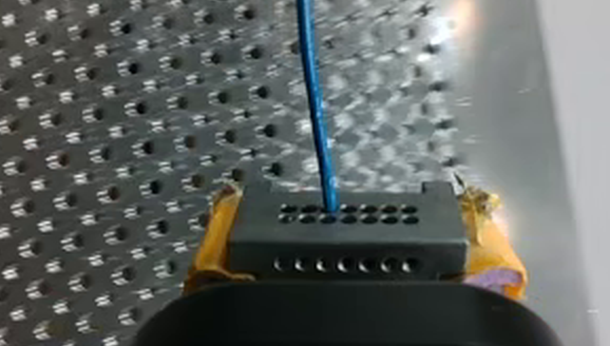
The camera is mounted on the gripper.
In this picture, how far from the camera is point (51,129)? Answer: 31.2 cm
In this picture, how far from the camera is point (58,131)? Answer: 31.2 cm
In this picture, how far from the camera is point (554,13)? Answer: 33.5 cm
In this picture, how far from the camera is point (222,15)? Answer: 31.7 cm
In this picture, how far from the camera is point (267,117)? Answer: 31.7 cm
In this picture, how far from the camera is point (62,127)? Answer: 31.3 cm
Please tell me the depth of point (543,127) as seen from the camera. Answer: 32.3 cm
